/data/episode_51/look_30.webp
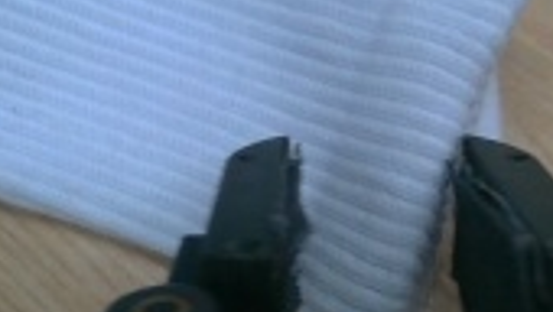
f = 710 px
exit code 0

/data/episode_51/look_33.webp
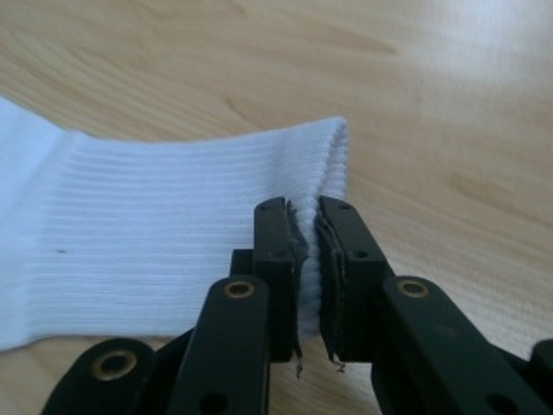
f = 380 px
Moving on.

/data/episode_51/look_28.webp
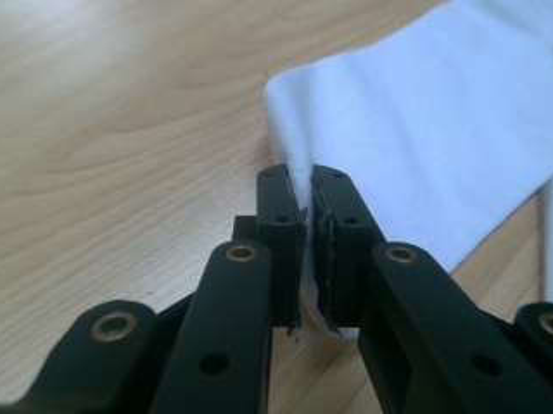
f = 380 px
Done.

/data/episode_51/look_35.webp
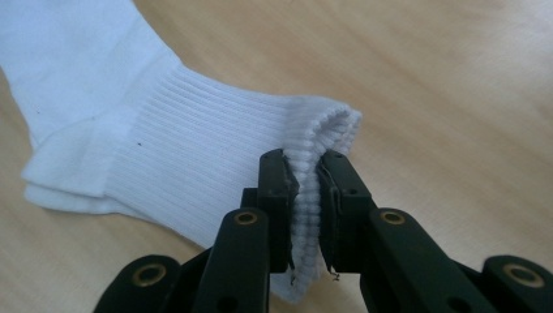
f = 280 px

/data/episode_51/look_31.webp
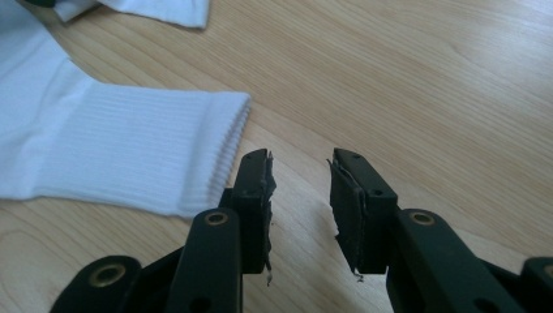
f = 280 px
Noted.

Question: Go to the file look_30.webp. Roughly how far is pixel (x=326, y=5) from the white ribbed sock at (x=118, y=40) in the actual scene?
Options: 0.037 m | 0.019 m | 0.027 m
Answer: 0.037 m

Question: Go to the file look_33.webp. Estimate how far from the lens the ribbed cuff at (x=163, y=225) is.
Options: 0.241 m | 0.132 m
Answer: 0.132 m

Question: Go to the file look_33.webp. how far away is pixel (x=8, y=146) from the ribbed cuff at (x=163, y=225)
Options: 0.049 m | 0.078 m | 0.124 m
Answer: 0.078 m

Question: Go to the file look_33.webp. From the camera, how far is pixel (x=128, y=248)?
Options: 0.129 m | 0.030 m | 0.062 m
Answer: 0.129 m

